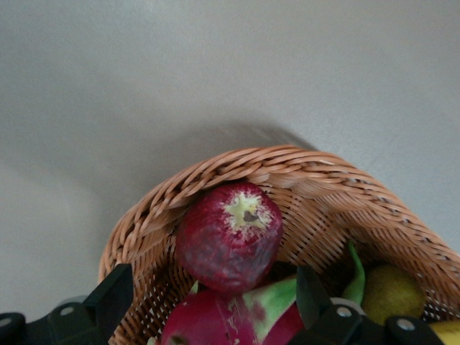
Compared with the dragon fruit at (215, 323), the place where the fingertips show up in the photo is higher.
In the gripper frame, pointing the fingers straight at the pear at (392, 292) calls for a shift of 13 cm to the right and 3 cm down.
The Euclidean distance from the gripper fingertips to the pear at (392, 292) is 15 cm.
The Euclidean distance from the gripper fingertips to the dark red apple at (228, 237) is 3 cm.
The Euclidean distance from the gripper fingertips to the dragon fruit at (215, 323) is 4 cm.
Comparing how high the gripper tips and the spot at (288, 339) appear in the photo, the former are higher.
